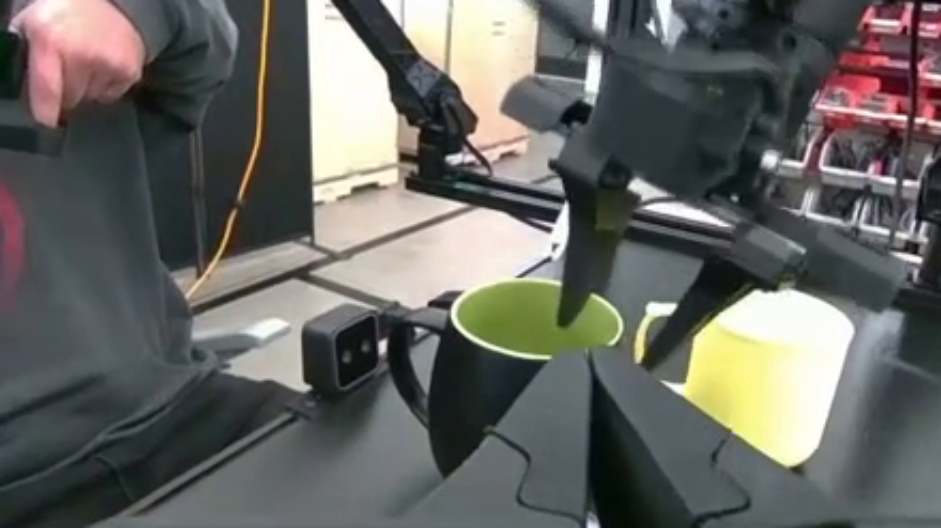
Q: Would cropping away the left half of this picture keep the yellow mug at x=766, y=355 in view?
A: Yes
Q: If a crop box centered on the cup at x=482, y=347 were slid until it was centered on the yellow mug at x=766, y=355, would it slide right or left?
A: Right
